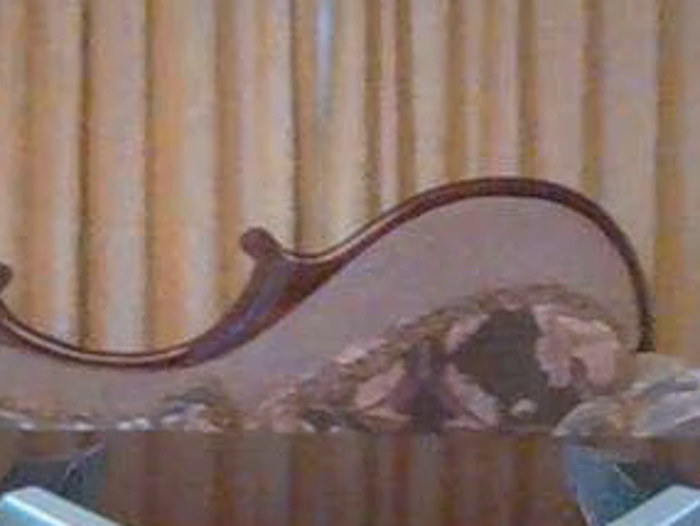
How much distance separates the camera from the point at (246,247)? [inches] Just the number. 80.0
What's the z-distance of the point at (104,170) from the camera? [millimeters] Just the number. 2506
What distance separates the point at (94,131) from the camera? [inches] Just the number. 98.4
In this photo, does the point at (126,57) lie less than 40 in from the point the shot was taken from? No.
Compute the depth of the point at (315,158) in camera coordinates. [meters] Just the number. 2.522
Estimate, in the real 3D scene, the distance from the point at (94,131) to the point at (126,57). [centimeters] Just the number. 21.2
